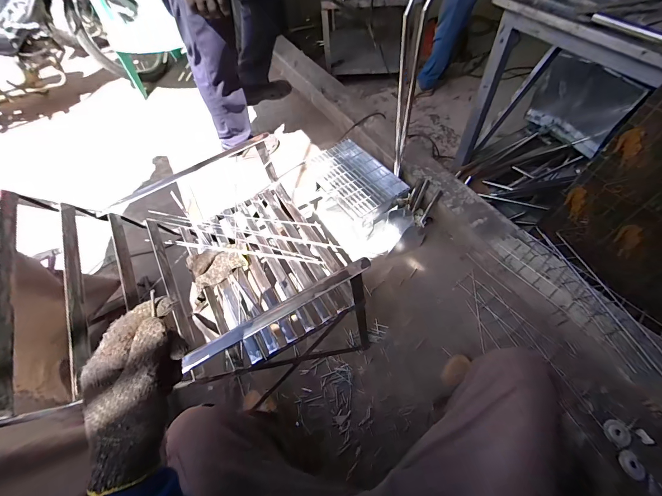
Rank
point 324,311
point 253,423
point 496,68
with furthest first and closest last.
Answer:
point 496,68 → point 324,311 → point 253,423

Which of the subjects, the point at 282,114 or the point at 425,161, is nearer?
the point at 425,161

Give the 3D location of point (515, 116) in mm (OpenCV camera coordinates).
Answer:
(1039, -740, 1763)

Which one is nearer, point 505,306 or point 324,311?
point 324,311

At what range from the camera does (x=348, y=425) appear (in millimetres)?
888

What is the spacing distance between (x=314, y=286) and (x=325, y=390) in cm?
57.5

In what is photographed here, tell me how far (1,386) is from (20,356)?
0.758 metres

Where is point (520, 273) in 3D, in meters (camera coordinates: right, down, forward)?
(0.613, 0.082, 1.015)

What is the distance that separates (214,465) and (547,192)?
1596 millimetres

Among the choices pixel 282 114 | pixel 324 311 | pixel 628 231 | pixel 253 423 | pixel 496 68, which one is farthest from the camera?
pixel 282 114

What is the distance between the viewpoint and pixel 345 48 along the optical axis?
7.219ft

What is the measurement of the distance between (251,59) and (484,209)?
1.159m

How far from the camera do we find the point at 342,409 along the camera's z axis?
91.2cm

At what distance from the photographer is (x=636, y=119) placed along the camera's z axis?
2.734ft

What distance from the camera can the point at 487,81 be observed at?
3.987 feet

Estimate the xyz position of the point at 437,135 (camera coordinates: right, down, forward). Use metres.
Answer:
(0.687, -0.726, 2.022)

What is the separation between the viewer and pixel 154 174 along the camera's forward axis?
1.603 metres

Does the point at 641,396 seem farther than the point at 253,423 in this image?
Yes

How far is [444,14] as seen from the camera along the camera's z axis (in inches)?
73.94

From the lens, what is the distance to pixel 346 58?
2258 millimetres

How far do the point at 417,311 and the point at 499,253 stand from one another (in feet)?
1.100

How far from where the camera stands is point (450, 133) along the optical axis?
2035 millimetres

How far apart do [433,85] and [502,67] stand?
117.9 cm
